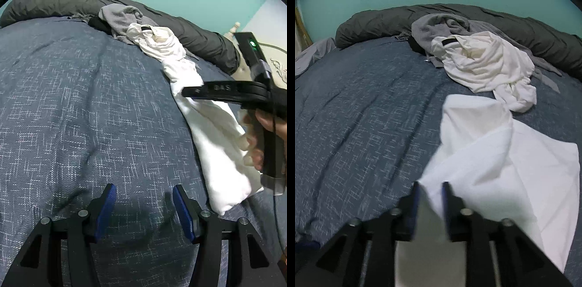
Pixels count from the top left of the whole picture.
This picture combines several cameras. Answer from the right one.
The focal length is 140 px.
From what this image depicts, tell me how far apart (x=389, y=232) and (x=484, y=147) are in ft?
0.374

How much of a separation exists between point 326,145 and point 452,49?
31.1 cm

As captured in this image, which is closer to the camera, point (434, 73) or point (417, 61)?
point (434, 73)

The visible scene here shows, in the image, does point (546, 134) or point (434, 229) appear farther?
point (546, 134)

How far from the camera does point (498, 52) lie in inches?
9.01

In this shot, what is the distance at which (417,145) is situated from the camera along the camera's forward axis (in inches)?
7.00

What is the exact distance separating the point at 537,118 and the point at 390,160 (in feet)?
0.875

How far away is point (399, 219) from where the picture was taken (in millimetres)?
73

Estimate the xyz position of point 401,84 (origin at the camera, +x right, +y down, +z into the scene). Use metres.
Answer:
(-0.077, -0.127, 0.264)

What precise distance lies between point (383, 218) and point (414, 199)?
0.029m

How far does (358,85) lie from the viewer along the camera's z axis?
272 millimetres

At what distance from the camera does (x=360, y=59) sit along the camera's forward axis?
0.382 m

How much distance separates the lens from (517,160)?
15.1 cm

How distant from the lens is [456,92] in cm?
24.2

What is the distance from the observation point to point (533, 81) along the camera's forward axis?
0.946 ft

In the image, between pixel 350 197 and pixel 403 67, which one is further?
pixel 403 67

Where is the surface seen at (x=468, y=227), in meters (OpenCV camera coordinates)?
(0.019, 0.050, 0.069)
